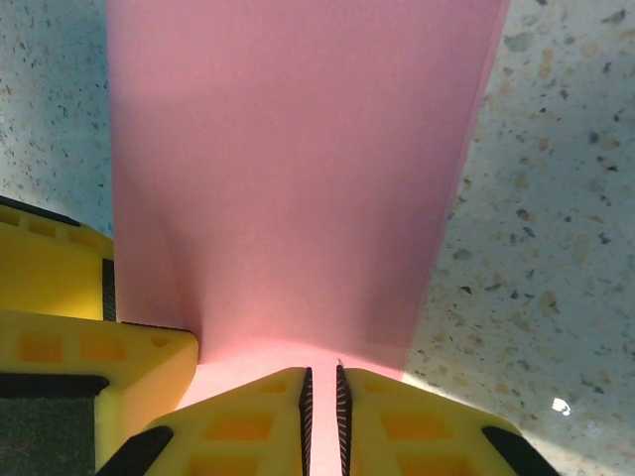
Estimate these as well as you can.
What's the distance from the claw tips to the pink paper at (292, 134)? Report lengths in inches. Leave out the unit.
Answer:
2.4
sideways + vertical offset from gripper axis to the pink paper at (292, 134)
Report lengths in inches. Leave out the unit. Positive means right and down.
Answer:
(-0.3, -2.1)
